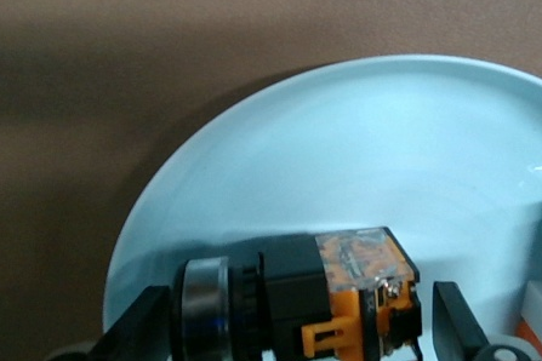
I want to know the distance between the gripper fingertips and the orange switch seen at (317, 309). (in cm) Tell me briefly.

Estimated at 4.1 cm.

